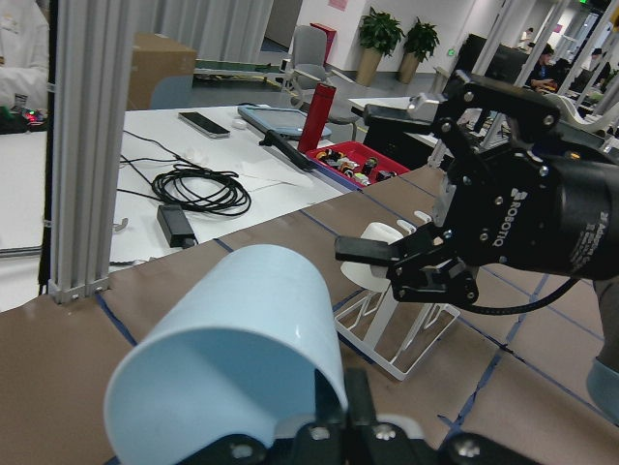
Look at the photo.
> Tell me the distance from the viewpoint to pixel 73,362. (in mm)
500 millimetres
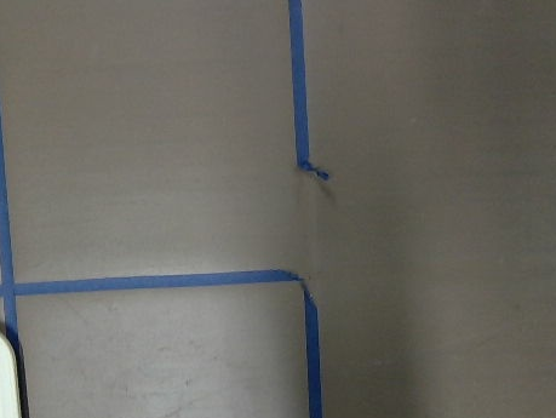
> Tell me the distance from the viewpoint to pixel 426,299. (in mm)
443 millimetres
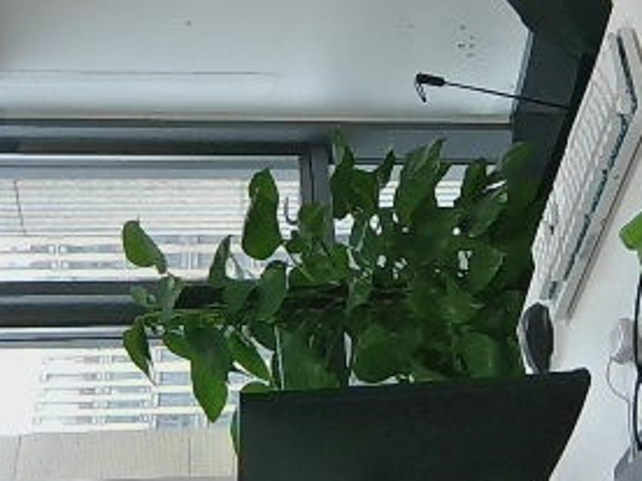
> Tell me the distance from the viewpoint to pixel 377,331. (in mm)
2983 millimetres
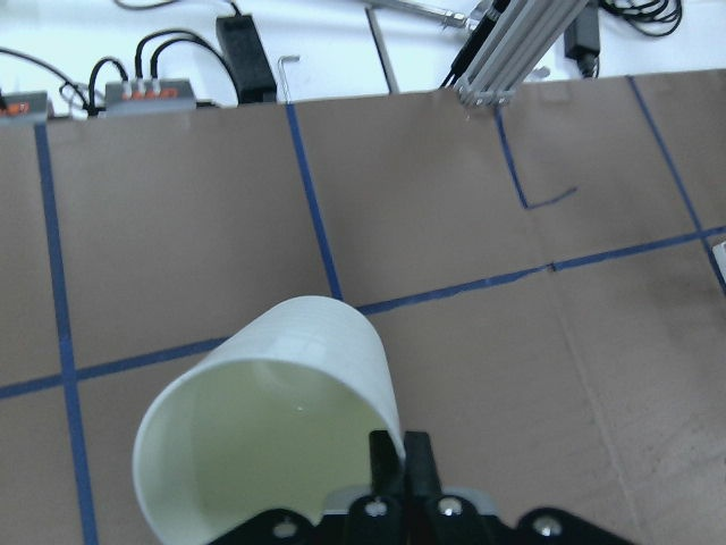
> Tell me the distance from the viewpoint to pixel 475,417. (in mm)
515 millimetres
